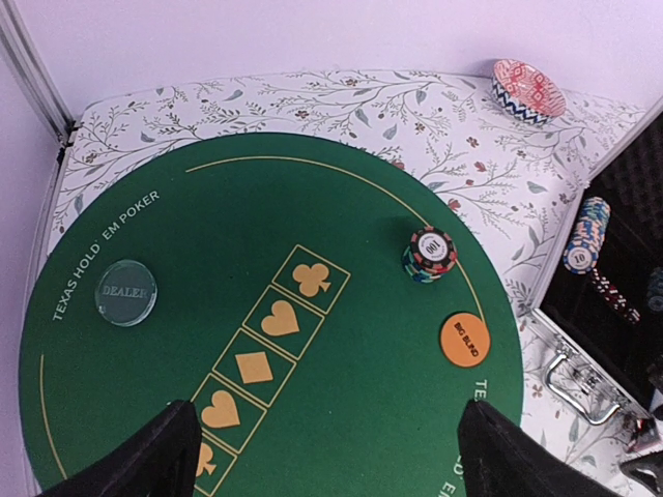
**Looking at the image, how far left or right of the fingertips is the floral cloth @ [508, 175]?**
Right 8.5in

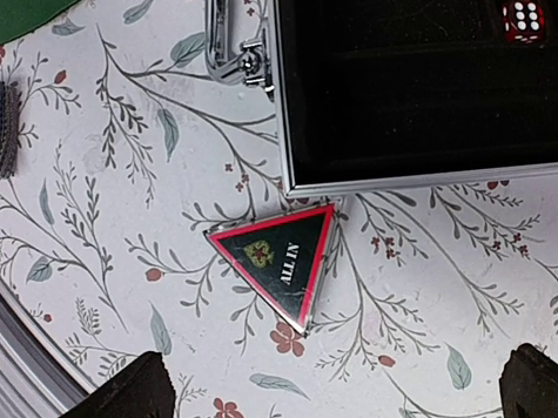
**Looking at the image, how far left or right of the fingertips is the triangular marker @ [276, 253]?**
Left 1.0in

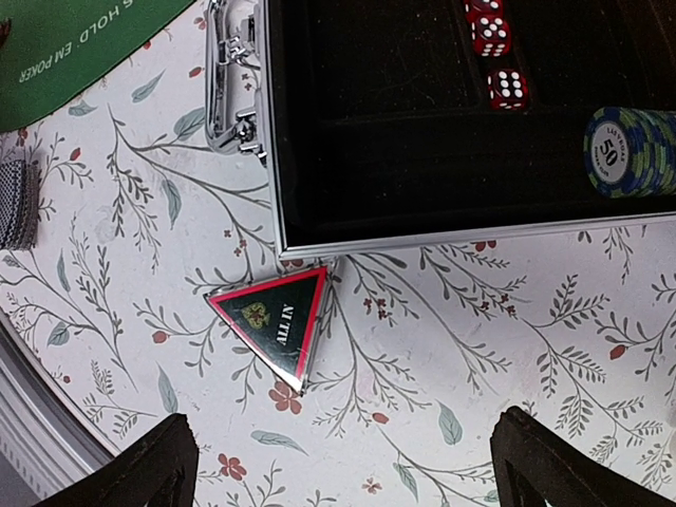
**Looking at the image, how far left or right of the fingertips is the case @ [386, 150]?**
Right 0.7in

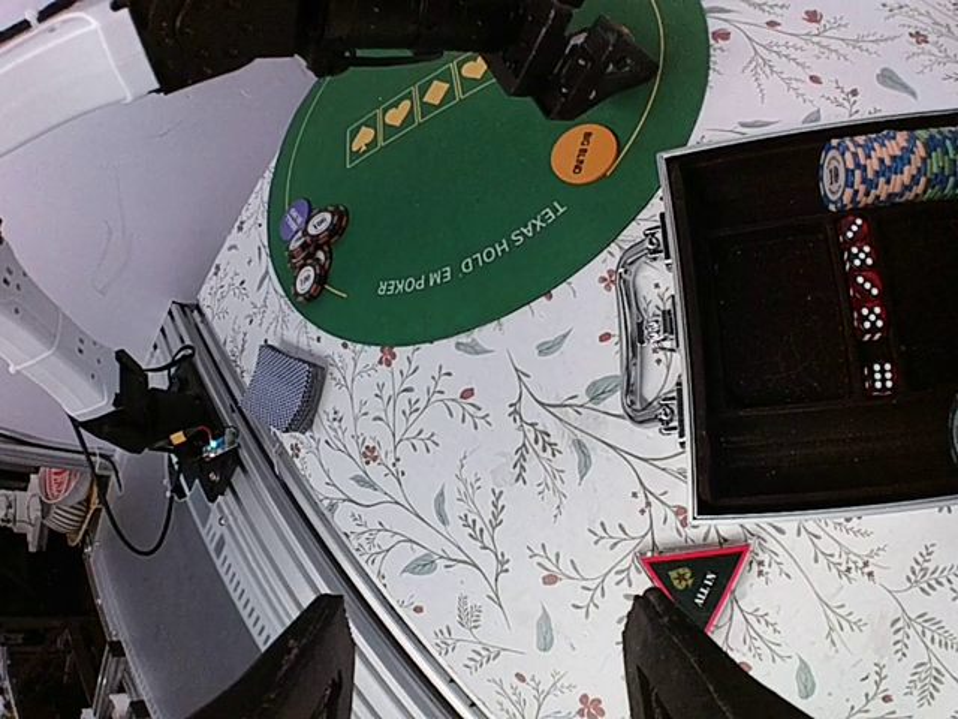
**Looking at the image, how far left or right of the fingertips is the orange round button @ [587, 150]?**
Right 2.9in

